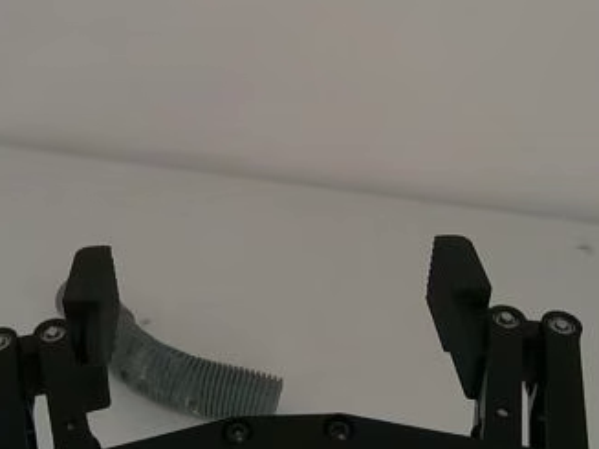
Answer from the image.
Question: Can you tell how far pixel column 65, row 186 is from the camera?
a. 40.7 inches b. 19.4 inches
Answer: b

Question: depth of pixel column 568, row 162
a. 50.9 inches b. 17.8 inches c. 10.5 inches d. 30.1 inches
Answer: b

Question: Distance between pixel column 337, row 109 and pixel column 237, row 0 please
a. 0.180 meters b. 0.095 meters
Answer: b

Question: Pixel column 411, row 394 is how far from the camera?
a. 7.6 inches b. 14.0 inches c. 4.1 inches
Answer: b

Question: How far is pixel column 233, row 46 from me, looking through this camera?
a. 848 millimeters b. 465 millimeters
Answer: b

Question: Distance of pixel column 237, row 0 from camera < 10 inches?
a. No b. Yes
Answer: a

